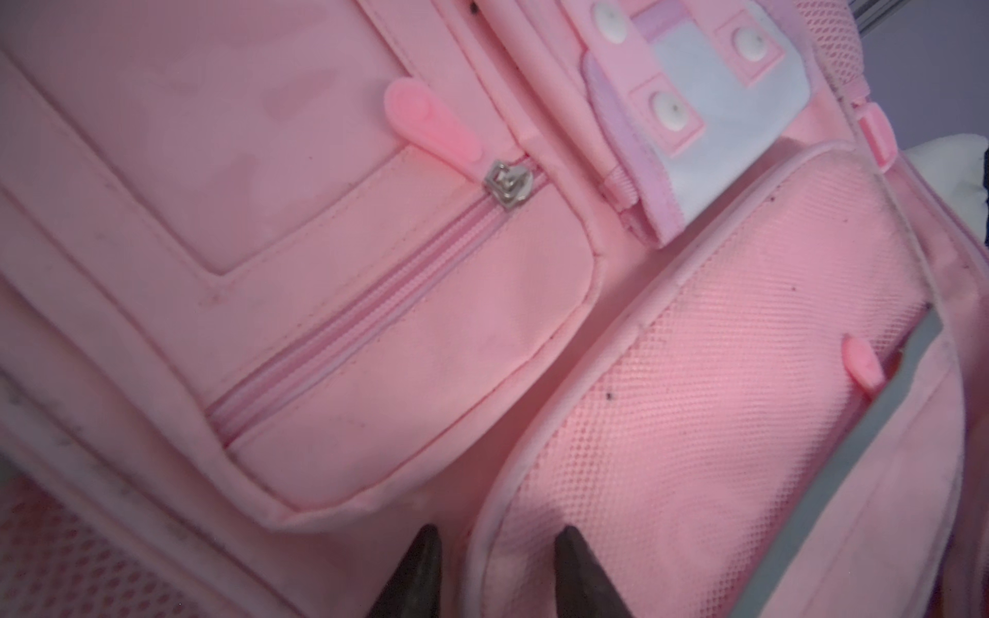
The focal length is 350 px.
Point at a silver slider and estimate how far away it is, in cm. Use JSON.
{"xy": [505, 184], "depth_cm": 10.2}
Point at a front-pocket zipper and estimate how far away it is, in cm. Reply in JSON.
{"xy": [347, 321], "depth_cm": 8.6}
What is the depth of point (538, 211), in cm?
10.7
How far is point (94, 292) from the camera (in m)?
0.072
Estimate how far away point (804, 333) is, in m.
0.140
